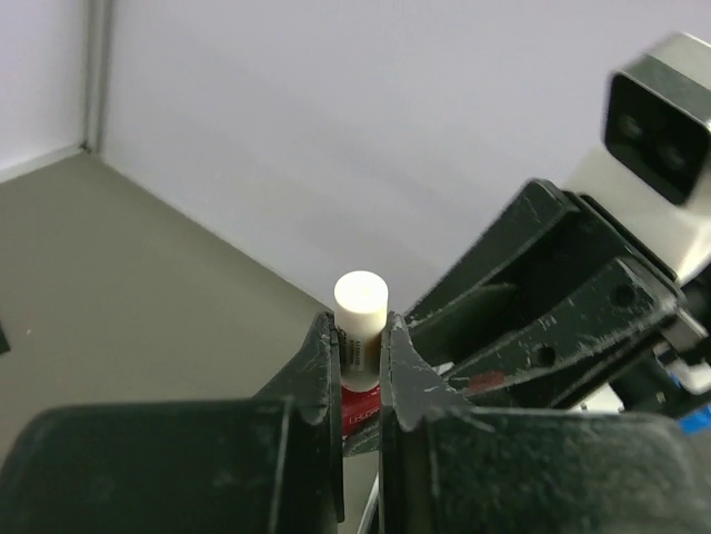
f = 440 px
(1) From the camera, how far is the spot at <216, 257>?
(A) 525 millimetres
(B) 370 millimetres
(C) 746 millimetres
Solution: (C) 746 millimetres
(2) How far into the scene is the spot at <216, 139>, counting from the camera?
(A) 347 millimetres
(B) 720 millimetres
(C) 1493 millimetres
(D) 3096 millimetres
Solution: (B) 720 millimetres
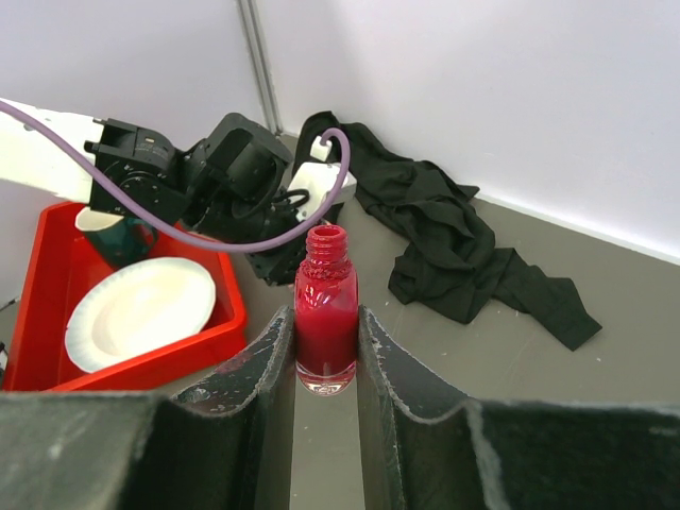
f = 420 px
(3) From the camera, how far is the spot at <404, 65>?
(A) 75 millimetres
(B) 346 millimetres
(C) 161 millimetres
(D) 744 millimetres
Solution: (D) 744 millimetres
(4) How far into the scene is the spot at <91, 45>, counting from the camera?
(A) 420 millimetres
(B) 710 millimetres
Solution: (B) 710 millimetres
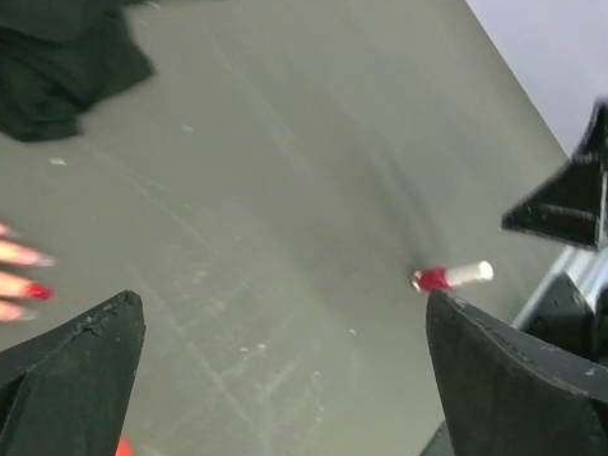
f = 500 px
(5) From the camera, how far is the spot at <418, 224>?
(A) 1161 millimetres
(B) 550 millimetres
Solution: (B) 550 millimetres
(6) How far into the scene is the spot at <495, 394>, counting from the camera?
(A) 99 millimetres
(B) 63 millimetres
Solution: (A) 99 millimetres
